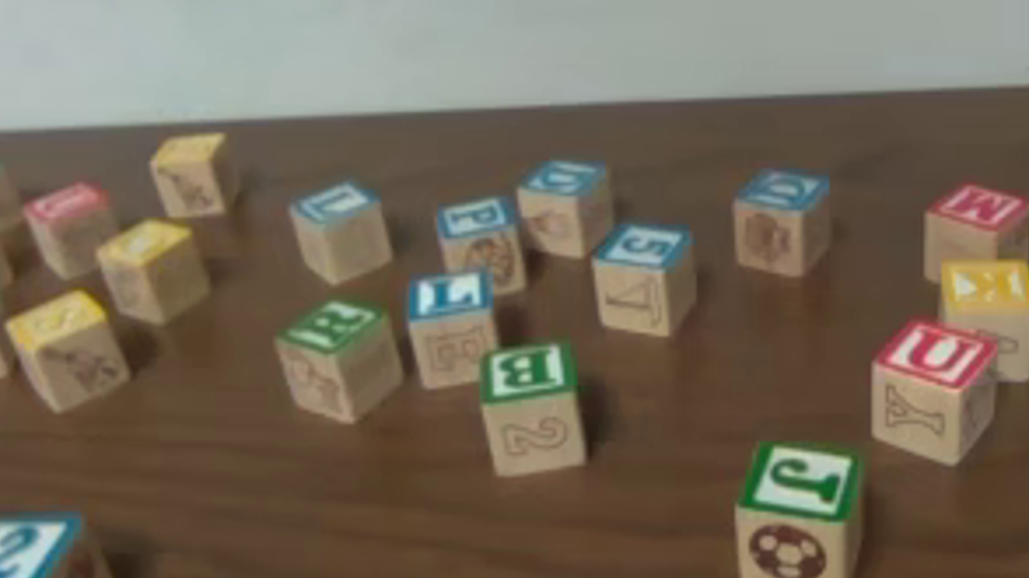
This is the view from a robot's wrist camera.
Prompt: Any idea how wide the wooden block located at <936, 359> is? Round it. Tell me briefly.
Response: 4cm, roughly.

